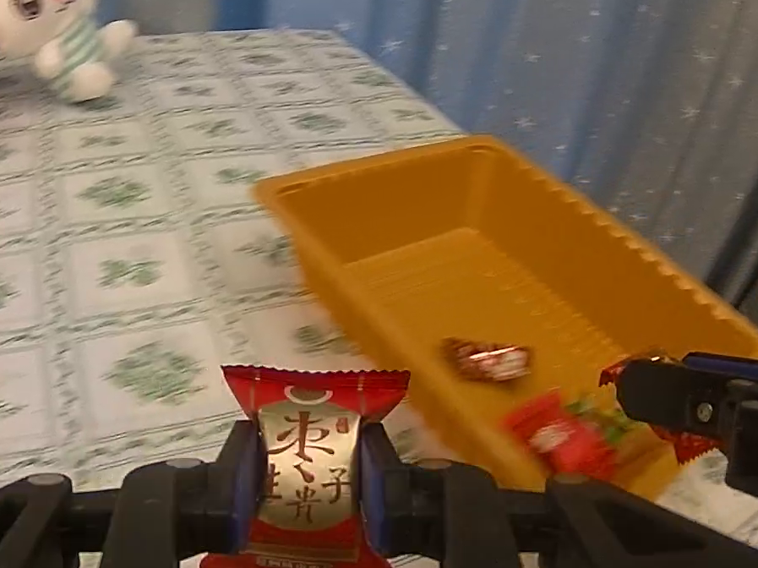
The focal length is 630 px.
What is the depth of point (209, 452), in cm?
29.2
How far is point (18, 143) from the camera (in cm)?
48.6
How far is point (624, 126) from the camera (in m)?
1.06
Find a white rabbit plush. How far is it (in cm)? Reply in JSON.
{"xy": [51, 19], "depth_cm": 49.3}
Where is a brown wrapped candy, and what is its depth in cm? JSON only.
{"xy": [487, 359], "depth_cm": 33.9}
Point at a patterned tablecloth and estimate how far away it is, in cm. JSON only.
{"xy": [94, 222], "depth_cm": 41.0}
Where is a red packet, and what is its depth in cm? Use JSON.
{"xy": [558, 438], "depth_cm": 28.9}
